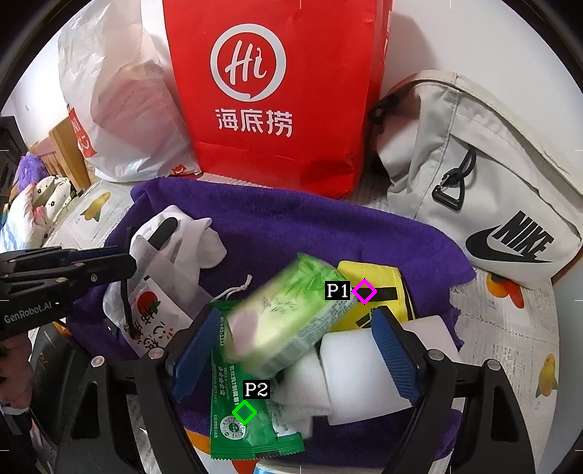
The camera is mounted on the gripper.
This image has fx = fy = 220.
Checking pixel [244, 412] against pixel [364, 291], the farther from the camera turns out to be pixel [364, 291].
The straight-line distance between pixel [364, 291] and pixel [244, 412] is 0.118 metres.
